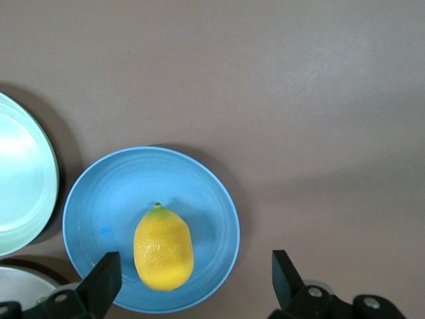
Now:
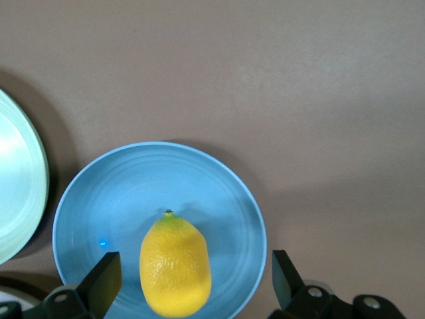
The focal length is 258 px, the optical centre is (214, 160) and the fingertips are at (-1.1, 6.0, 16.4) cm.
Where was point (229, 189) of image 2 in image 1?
[209, 186]
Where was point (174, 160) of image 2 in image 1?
[162, 161]
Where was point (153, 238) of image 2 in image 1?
[144, 226]
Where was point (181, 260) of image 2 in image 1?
[166, 243]
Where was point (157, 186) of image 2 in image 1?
[149, 183]
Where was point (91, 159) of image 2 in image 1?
[93, 160]
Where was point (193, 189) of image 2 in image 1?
[179, 185]
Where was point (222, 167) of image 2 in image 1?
[202, 168]
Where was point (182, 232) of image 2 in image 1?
[168, 220]
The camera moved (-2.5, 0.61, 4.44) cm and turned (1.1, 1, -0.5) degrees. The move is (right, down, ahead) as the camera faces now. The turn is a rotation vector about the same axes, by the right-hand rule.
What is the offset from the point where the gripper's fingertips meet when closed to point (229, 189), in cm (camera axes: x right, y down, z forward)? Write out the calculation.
In image 1: (209, 186)
Lens distortion: small
Corrected for the turn = (209, 186) rotated by (-1.1, -1, 0.5) degrees = (204, 191)
Parallax in x = 204 − 229 = -25 px
Pixels from centre = 204 − 214 = -10 px
Depth = (focal length × move right − pixels from centre × move ahead) / parallax = (258 × (-2.5) − (-10) × 4.44) / (-25) = (-645 − (-44.4)) / (-25) = -600.6 / (-25) = 24.0 cm
Right of the camera = (x − centre x) × depth / focal length = (229 − 214) × 24.0 / 258 = 1.4 cm
Down from the camera = (y − centre y) × depth / focal length = (189 − 160) × 24.0 / 258 = 2.7 cm
Offset = (right, down, depth) − fingertips = (1.4, 2.7, 24.0) − (-1.1, 6.0, 16.4) = (2.5, -3.3, 7.6) cm
Would the fingertips close on that exact spot? no
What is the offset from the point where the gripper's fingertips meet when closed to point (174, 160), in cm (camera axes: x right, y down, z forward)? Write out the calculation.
In image 1: (162, 161)
Lens distortion: small
Corrected for the turn = (162, 161) rotated by (-1.1, -1, 0.5) degrees = (157, 165)
Parallax in x = 157 − 174 = -17 px
Pixels from centre = 157 − 214 = -57 px
Depth = (focal length × move right − pixels from centre × move ahead) / parallax = (258 × (-2.5) − (-57) × 4.44) / (-17) = (-645 − (-253.08)) / (-17) = -391.92 / (-17) = 23.1 cm
Right of the camera = (x − centre x) × depth / focal length = (174 − 214) × 23.1 / 258 = -3.6 cm
Down from the camera = (y − centre y) × depth / focal length = (160 − 160) × 23.1 / 258 = 0.0 cm
Offset = (right, down, depth) − fingertips = (-3.6, 0.0, 23.1) − (-1.1, 6.0, 16.4) = (-2.5, -6.0, 6.7) cm
Would the fingertips close on that exact spot? no
